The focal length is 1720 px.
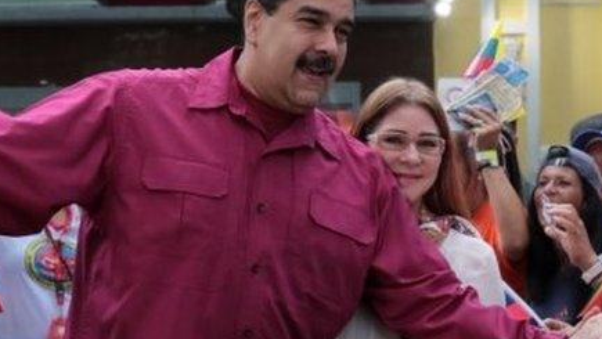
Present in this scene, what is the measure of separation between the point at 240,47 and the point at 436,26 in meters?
18.1

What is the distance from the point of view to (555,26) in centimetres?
2205

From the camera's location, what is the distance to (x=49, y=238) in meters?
6.46

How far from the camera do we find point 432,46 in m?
22.3

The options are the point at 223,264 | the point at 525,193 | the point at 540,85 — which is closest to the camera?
the point at 223,264

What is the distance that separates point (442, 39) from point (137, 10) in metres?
3.98

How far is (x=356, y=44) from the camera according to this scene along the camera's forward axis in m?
22.3

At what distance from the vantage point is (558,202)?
6.44 metres

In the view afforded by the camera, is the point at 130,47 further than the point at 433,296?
Yes

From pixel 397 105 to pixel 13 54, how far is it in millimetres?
18487

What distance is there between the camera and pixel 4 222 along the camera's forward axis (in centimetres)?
402

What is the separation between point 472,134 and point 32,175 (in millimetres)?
2364

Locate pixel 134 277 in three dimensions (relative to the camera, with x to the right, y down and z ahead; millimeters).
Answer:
(-381, 248, 3960)

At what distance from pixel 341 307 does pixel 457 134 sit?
5.46ft

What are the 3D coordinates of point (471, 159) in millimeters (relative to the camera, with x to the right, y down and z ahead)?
(604, -35, 6104)

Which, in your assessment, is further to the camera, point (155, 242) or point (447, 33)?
point (447, 33)

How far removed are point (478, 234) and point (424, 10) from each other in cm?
1723

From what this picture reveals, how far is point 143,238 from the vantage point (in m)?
3.97

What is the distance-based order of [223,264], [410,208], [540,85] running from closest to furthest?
[223,264] → [410,208] → [540,85]

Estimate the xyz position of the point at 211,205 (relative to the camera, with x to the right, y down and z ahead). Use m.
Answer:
(-0.21, 0.08, 3.99)

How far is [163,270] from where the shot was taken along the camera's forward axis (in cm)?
394

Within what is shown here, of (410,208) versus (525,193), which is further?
(525,193)

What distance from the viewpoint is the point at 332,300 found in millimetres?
4145
